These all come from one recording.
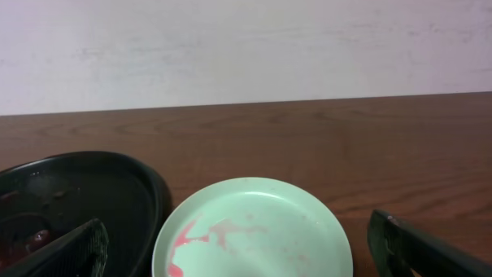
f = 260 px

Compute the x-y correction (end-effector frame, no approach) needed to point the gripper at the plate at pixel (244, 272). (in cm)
Right: 1.4 cm, down: 15.2 cm.

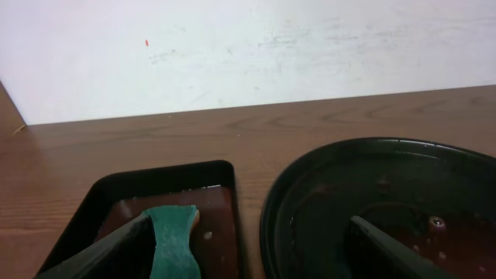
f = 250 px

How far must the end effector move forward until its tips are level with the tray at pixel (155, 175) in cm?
22.2 cm.

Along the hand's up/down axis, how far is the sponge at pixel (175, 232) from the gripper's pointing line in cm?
Down: 13.5 cm.

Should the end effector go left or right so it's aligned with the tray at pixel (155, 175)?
Left.

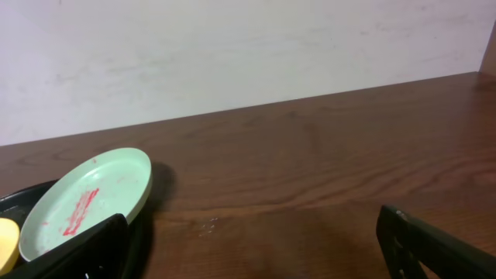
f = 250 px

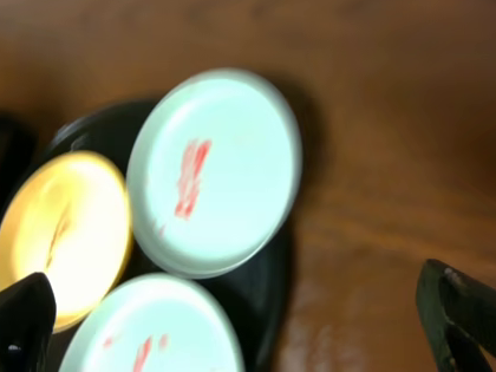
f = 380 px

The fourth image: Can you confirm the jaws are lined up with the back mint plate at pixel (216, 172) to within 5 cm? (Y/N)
N.

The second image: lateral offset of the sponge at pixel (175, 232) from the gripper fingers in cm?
Left: 7.9 cm.

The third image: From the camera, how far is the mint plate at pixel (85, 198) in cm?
37.2 cm.

